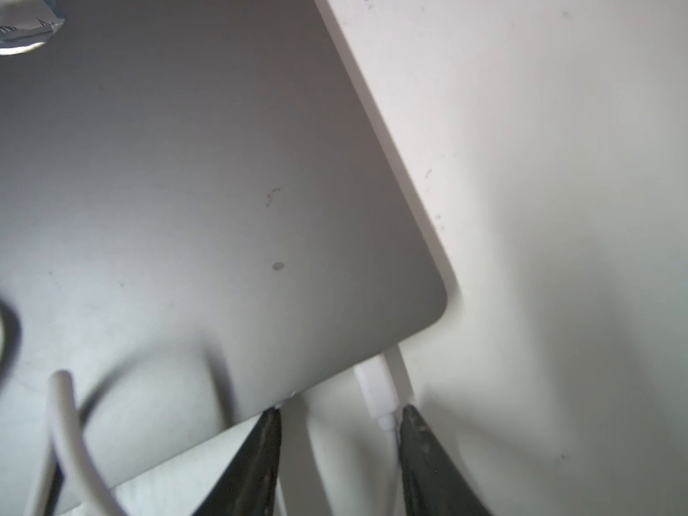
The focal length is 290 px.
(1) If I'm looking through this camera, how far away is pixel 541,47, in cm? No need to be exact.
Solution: 14 centimetres from the camera.
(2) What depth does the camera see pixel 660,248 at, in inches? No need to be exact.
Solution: Pixel 660,248 sits about 5 inches away.
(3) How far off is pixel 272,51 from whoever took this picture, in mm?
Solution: Roughly 111 millimetres from the viewpoint.
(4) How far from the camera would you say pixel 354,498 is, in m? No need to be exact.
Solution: Around 0.09 metres.
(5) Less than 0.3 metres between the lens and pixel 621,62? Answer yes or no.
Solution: yes
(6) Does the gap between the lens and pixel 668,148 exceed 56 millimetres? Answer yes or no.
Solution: yes
